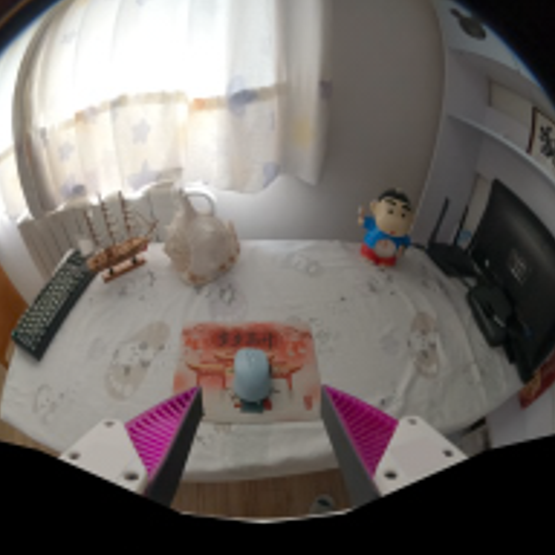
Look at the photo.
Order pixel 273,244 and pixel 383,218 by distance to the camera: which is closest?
pixel 383,218
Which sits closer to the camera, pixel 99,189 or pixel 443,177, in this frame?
pixel 99,189
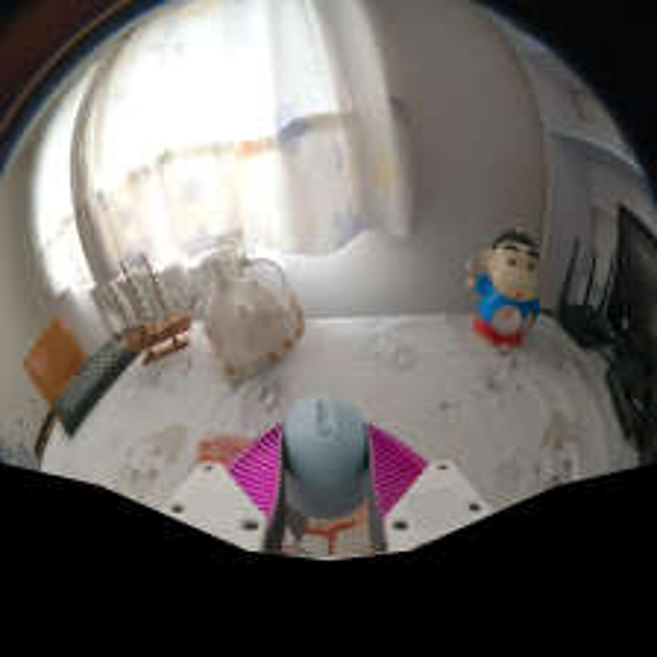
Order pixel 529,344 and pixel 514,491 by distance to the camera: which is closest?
pixel 514,491
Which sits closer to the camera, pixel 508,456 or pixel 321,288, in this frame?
pixel 508,456
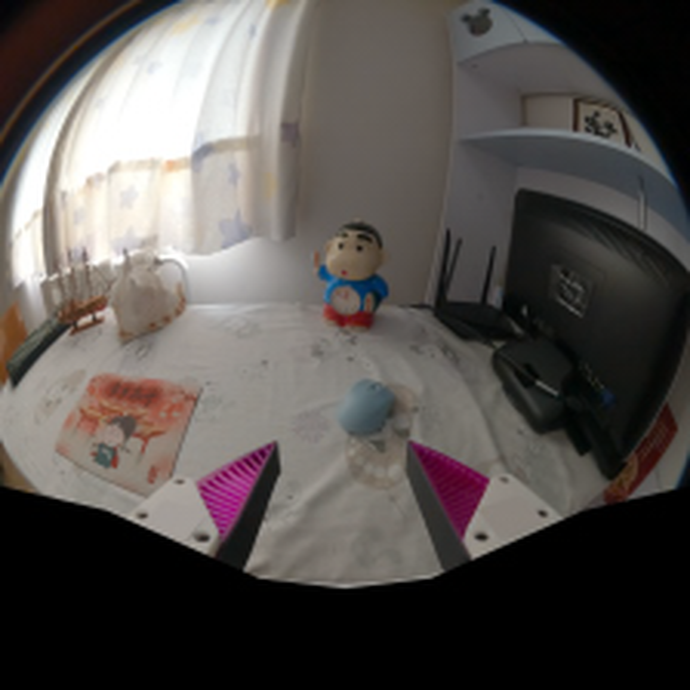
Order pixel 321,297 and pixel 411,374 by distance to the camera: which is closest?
pixel 411,374
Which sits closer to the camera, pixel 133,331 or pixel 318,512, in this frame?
pixel 318,512
